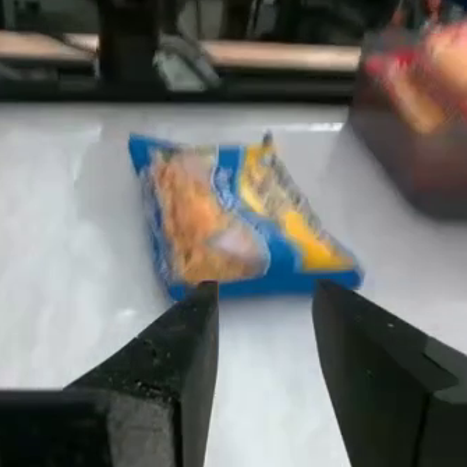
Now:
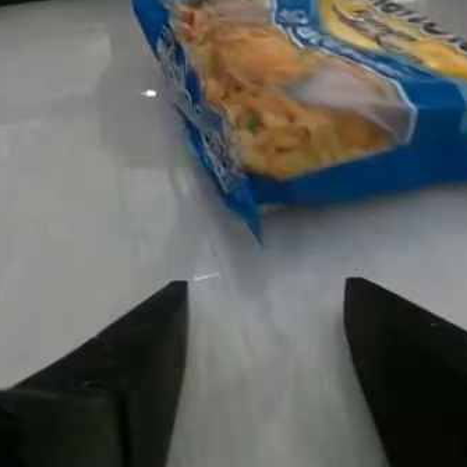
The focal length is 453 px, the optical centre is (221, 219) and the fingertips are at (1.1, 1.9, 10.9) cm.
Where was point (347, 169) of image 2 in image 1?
[232, 284]
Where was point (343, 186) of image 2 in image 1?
[230, 292]
